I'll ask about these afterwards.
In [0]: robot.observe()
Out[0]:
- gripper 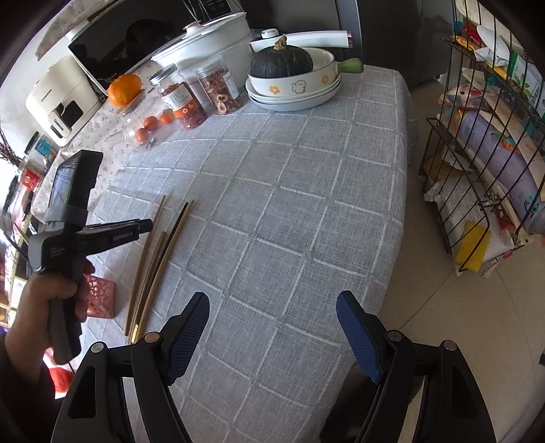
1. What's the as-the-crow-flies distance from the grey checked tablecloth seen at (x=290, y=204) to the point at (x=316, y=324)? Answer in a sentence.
As the crow flies, the grey checked tablecloth seen at (x=290, y=204) to the point at (x=316, y=324) is 13.8 centimeters.
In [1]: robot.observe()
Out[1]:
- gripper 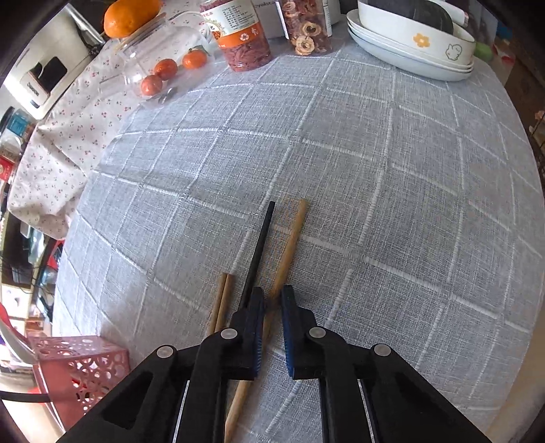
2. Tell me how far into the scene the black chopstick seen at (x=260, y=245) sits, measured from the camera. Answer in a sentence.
The distance between the lens and the black chopstick seen at (x=260, y=245) is 13.5 centimeters.
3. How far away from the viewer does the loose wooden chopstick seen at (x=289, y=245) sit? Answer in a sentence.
The loose wooden chopstick seen at (x=289, y=245) is at a depth of 13.0 centimeters.
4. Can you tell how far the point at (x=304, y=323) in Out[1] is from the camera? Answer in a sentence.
Along the camera's viewing axis, the point at (x=304, y=323) in Out[1] is 8.8 centimeters out.
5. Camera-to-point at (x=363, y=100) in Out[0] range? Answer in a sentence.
In camera coordinates, the point at (x=363, y=100) in Out[0] has a depth of 27.8 centimeters.
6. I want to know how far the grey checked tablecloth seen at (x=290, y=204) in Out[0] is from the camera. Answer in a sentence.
Along the camera's viewing axis, the grey checked tablecloth seen at (x=290, y=204) in Out[0] is 24.6 centimeters out.
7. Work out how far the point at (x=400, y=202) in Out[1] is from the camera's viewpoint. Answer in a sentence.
The point at (x=400, y=202) in Out[1] has a depth from the camera of 12.0 centimeters.
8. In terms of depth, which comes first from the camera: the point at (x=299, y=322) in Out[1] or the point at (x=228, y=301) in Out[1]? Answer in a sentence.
In the comparison between the point at (x=299, y=322) in Out[1] and the point at (x=228, y=301) in Out[1], the closer to the camera is the point at (x=299, y=322) in Out[1].
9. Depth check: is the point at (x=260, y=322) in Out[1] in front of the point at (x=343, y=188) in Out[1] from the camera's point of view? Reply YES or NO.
YES
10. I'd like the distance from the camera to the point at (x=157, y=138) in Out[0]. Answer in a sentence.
The estimated depth of the point at (x=157, y=138) in Out[0] from the camera is 40.4 centimeters.
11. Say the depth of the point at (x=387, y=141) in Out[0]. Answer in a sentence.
The distance between the lens and the point at (x=387, y=141) in Out[0] is 23.9 centimeters.
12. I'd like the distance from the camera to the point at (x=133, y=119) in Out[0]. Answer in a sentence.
By my estimate, the point at (x=133, y=119) in Out[0] is 32.4 centimeters from the camera.
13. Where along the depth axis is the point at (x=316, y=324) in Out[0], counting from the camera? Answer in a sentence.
Relative to the camera, the point at (x=316, y=324) in Out[0] sits at a depth of 19.1 centimeters.
